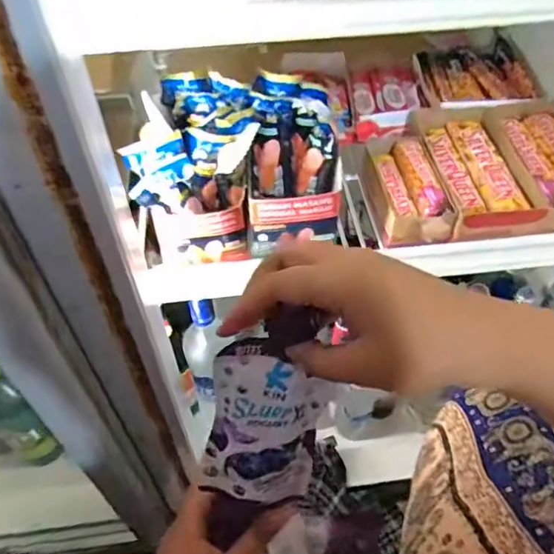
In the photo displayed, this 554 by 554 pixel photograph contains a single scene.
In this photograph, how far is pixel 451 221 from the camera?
560 mm

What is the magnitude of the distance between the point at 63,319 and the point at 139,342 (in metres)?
0.066

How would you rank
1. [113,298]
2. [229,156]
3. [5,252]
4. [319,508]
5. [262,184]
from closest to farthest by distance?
[5,252], [113,298], [229,156], [262,184], [319,508]

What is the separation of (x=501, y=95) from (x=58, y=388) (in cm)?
63.4

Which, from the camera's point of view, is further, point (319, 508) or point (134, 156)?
point (319, 508)

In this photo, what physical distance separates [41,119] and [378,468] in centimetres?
66.6

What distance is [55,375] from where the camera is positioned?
0.402m

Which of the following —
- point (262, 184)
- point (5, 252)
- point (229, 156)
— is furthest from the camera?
point (262, 184)

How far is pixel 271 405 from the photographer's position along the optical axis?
0.344 metres

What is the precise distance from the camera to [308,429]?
14.38 inches

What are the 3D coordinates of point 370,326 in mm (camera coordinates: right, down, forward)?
(47, 25, 270)

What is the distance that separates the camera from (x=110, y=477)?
56.3 centimetres

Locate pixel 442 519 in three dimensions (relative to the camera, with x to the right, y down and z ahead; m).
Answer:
(0.144, 0.211, 0.469)

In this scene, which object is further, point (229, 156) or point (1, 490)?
point (1, 490)

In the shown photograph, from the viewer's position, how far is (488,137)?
0.645 metres

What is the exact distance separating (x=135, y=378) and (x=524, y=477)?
355mm

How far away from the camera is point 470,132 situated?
0.657m

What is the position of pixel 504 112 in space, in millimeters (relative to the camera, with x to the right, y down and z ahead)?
(280, -203, 666)

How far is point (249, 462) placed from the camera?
0.364 metres

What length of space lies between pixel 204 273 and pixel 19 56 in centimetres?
32.0

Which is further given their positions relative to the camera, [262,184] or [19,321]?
[262,184]

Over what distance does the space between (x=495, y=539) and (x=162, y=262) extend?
1.276ft

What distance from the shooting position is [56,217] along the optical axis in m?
0.345
